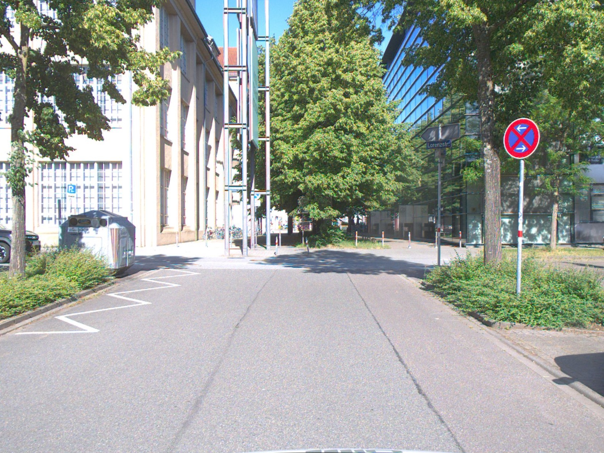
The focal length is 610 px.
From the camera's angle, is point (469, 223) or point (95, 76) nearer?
point (95, 76)

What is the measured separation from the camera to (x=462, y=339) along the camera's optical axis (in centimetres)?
790

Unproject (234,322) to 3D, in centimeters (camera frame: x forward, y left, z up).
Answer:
(926, 101, -139)

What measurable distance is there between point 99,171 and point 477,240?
72.8ft

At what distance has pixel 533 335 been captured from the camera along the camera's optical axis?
8.09 m

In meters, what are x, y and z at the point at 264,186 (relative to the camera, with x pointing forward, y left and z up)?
(36.67, 2.23, 2.29)

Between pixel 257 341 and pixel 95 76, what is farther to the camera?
pixel 95 76

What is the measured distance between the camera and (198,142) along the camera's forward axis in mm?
53938

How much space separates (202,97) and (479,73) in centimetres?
4477

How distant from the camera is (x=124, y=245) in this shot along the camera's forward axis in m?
15.6

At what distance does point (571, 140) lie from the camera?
28497 mm

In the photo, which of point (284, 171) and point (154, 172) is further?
point (154, 172)

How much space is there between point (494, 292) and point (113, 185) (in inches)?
1159

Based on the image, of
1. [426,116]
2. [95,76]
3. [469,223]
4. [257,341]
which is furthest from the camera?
[426,116]

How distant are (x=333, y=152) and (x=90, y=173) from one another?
14634 mm

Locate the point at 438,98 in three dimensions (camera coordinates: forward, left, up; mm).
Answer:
(14577, -3298, 2936)

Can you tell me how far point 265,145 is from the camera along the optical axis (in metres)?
35.1

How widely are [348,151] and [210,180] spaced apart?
3092 centimetres

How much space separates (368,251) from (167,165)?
611 inches

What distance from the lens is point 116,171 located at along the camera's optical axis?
1409 inches

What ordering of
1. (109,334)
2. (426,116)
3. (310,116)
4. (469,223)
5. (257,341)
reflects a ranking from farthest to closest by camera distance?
(426,116) > (469,223) > (310,116) > (109,334) > (257,341)

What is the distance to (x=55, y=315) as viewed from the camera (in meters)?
10.6

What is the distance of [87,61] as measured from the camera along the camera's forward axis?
1143 centimetres
